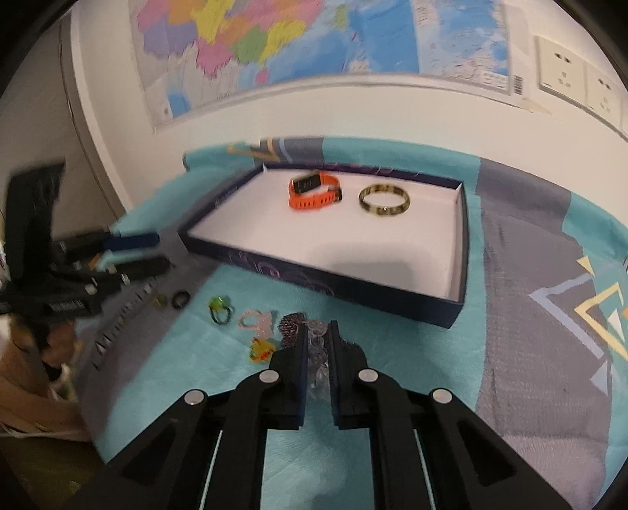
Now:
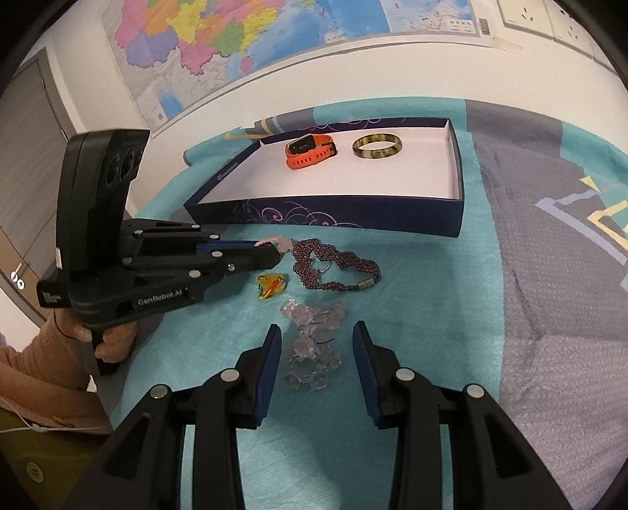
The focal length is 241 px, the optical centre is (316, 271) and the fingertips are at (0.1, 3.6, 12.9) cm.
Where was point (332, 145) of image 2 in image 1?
[338, 191]
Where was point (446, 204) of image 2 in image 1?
[443, 303]
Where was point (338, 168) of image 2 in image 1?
[341, 219]
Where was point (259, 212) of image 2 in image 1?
[256, 265]
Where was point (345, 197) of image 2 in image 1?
[345, 277]
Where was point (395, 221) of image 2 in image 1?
[391, 305]
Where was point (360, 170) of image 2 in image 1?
[363, 226]
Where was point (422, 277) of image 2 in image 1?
[409, 369]
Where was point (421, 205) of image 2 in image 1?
[418, 298]
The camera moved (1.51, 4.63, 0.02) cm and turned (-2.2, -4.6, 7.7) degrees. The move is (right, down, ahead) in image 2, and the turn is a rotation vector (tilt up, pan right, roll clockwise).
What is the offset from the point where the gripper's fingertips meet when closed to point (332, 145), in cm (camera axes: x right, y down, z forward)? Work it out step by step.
Match in image 1: (338, 191)
Lens distortion: too large to triangulate
Estimated depth ≈ 27.0 cm
Right of the camera ≈ 2.0 cm
Down from the camera ≈ -15.7 cm
Offset = (right, down, depth) - fingertips = (2.0, -15.7, 27.0) - (0.1, 3.6, 12.9) = (1.9, -19.3, 14.1) cm
If I closed now, would that point be between the fingertips? no
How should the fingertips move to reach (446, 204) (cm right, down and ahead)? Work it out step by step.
Match in image 1: (443, 303)
Lens distortion: too large to triangulate
Estimated depth ≈ 13.1 cm
Right of the camera ≈ 8.2 cm
Down from the camera ≈ -4.2 cm
Offset = (right, down, depth) - fingertips = (8.2, -4.2, 13.1) - (0.1, 3.6, 12.9) = (8.1, -7.8, 0.2) cm
If I closed now, would that point be between the fingertips? no
